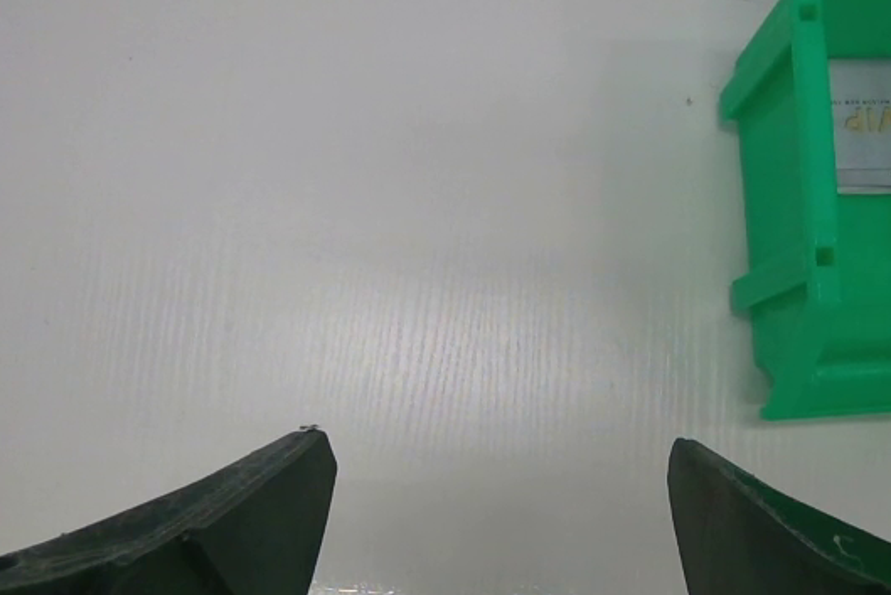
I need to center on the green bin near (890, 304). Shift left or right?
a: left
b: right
b
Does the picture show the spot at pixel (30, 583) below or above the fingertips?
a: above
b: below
b
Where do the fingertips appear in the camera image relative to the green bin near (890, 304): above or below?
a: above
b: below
b
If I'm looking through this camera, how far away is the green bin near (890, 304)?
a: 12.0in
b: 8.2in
a
